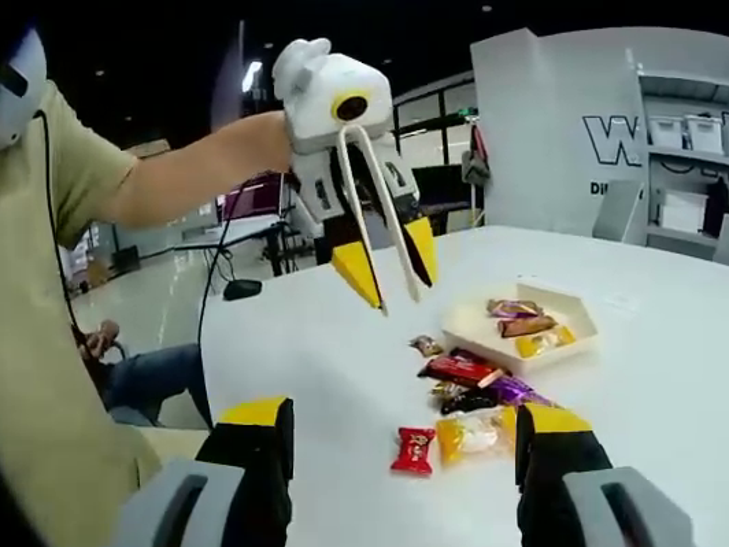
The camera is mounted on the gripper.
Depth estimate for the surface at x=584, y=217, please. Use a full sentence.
The z-distance from the camera to the surface at x=584, y=217 is 76.6 inches.
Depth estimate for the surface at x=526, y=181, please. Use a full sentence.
The z-distance from the camera to the surface at x=526, y=181 is 88.8 inches.
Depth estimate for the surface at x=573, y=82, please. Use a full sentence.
The z-distance from the camera to the surface at x=573, y=82 is 63.5 inches.
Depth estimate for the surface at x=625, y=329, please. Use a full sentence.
The z-distance from the camera to the surface at x=625, y=329 is 10.9 inches.
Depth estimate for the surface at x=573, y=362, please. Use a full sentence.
The z-distance from the camera to the surface at x=573, y=362 is 10.0 inches.
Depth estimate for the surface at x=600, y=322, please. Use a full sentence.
The z-distance from the camera to the surface at x=600, y=322 is 12.3 inches.
